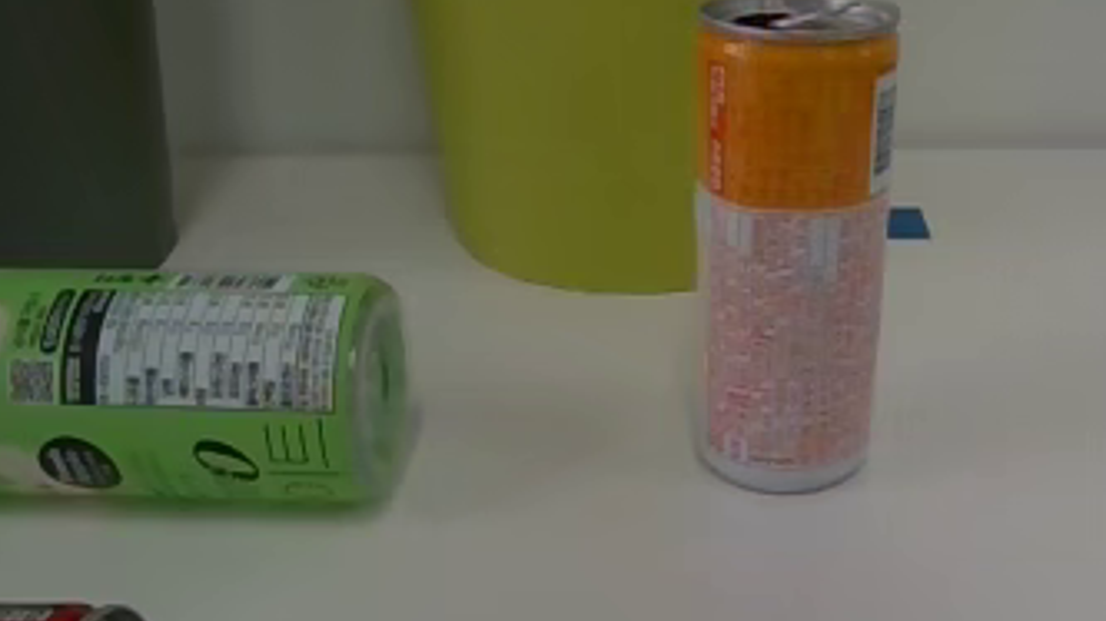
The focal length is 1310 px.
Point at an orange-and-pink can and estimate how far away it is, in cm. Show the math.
Pixel: (795, 117)
Edge pixels: (699, 239), (885, 239)
Apparent size = 885 − 699 = 186 px
Real size ≈ 5.0 cm
Distance = focal length × real size ÷ apparent size = 1310 × 5.0 ÷ 186 = 35.2 cm
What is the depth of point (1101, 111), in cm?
66.4
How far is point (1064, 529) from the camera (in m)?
0.370
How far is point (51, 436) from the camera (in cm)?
34.5
